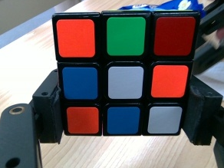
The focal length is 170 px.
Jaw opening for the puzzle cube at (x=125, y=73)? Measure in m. About 0.063 m
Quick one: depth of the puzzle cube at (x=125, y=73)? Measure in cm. About 7.9 cm
